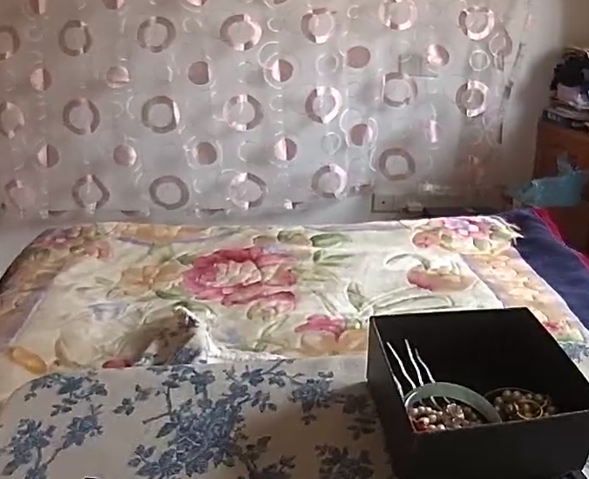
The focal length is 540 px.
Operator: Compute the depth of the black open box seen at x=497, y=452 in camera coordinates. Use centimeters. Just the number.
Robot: 27.2
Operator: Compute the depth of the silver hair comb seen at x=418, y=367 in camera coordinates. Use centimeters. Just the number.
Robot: 36.9
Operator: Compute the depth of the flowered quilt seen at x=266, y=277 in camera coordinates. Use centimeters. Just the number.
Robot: 122.3
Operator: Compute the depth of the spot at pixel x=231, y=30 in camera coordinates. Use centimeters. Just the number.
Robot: 196.0
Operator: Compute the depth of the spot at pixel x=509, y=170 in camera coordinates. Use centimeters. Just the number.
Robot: 223.5
